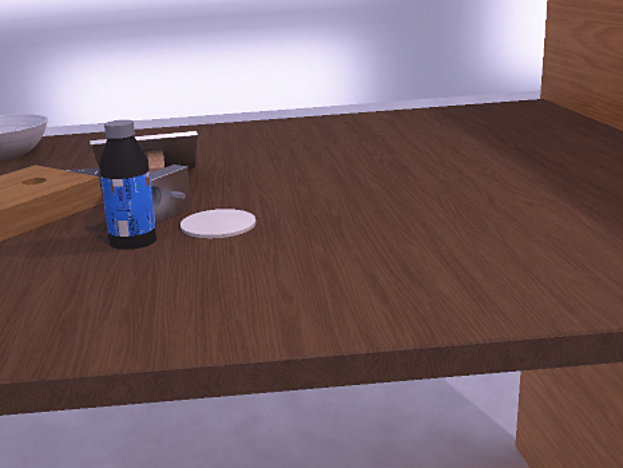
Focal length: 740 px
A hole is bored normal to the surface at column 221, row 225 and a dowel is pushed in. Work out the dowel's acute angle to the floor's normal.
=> 0 degrees.
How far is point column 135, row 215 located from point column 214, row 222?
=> 0.101 m.
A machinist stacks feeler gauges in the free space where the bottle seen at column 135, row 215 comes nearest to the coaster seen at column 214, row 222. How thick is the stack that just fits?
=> 0.030 m.
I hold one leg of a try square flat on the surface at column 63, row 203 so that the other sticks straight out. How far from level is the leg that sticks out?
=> 0 degrees.
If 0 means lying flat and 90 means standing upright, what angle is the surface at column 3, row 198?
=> 0 degrees.
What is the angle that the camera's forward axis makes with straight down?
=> 69 degrees.
